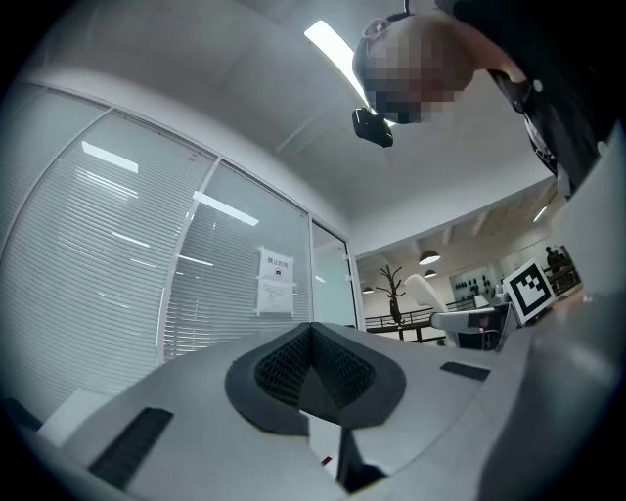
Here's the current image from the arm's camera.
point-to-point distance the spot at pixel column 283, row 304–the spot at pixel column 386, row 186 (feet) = 8
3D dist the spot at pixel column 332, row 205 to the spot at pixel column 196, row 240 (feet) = 6
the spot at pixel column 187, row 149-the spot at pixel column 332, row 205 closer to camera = spot at pixel column 187, row 149
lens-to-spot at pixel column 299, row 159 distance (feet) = 6
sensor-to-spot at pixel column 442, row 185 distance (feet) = 5
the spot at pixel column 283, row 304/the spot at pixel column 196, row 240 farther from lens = spot at pixel column 283, row 304
